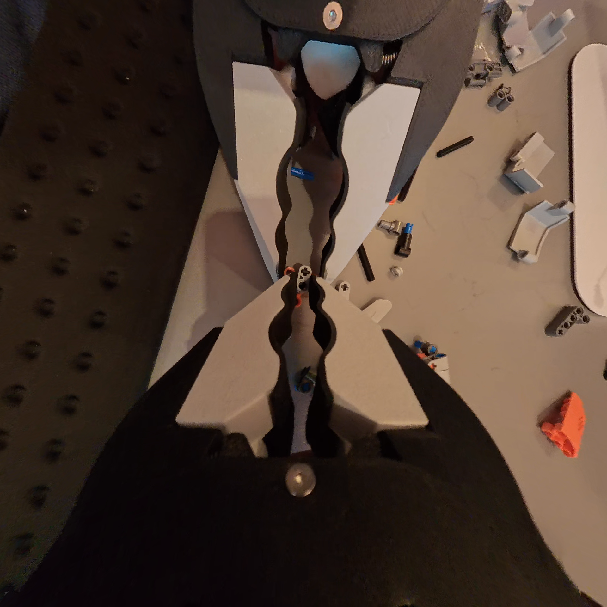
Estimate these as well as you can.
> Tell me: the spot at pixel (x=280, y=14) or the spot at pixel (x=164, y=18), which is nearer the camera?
The spot at pixel (x=280, y=14).
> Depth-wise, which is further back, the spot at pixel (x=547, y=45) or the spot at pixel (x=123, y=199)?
The spot at pixel (x=547, y=45).
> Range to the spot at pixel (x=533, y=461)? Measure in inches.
~7.3 inches.
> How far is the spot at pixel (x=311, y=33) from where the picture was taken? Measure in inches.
~3.4 inches.
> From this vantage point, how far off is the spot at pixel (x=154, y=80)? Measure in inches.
~5.5 inches.
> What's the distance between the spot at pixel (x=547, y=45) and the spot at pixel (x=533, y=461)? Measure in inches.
~12.6 inches.
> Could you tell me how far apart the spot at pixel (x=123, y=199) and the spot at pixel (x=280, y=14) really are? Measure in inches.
~4.3 inches.
